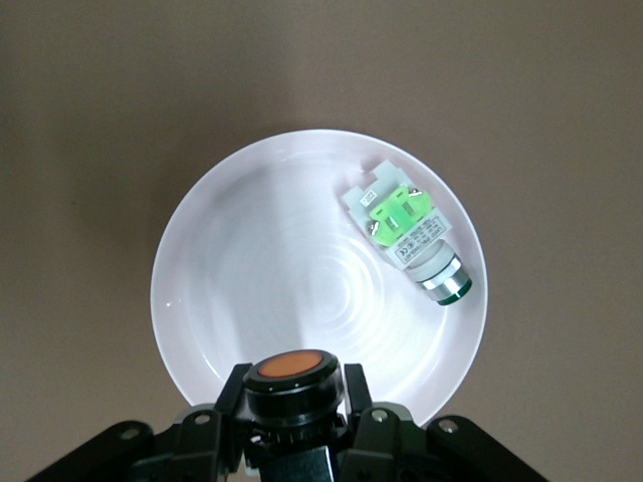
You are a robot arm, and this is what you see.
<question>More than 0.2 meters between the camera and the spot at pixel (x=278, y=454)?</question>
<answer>no</answer>
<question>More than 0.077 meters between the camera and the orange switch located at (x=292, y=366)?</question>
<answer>yes</answer>
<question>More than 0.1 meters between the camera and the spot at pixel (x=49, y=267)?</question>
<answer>yes</answer>
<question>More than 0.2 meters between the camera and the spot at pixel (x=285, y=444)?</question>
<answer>no</answer>
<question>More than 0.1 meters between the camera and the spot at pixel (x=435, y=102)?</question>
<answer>yes</answer>
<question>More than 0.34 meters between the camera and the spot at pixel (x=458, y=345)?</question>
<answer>no</answer>
